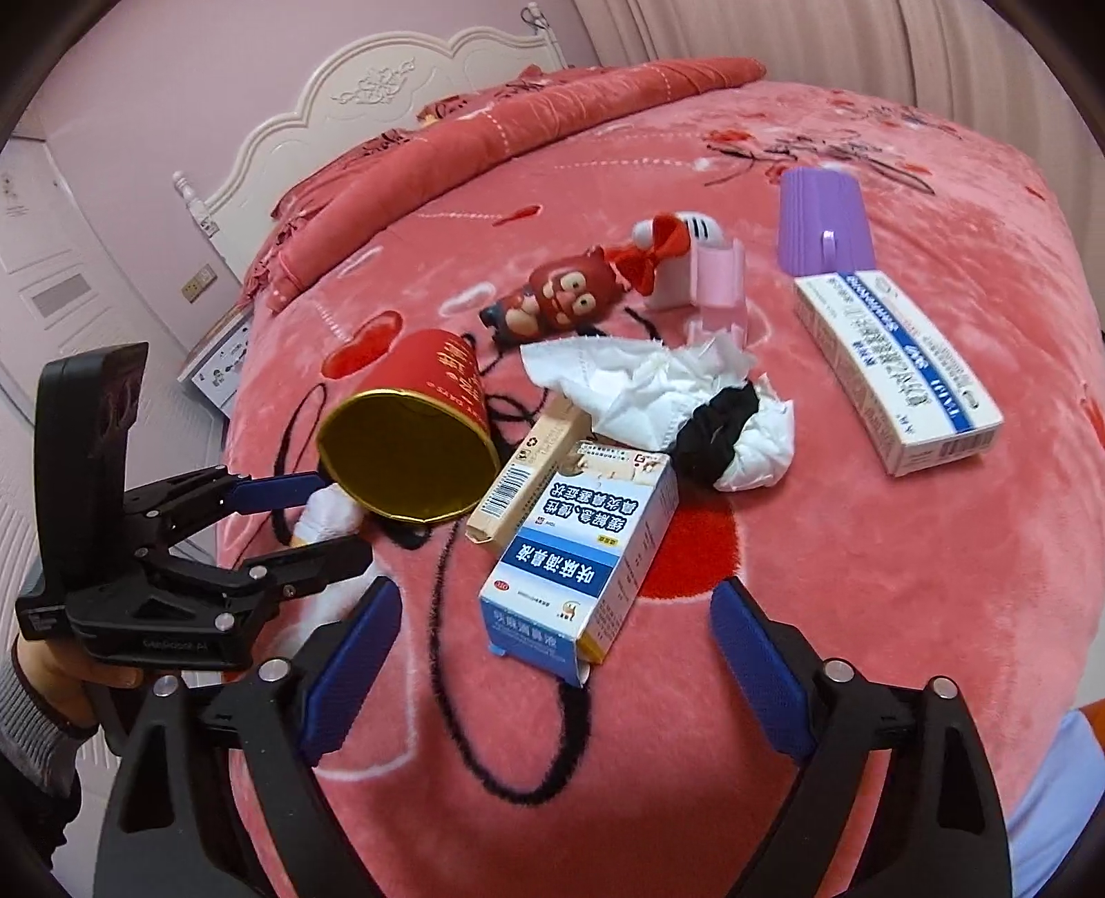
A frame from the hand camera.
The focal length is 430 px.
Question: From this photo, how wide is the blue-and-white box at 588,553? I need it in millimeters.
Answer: About 43mm, judging by the image.

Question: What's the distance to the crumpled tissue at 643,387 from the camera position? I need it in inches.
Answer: Maybe 5.4in.

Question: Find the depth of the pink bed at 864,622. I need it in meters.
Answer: Around 0.099m.

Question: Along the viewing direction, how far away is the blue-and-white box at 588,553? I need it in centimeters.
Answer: I'd estimate 12.2cm.

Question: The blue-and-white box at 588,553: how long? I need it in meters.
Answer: I'd put the blue-and-white box at 588,553 at 0.078m.

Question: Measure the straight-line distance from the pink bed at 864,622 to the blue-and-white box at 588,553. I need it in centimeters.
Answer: I get 9.2cm.

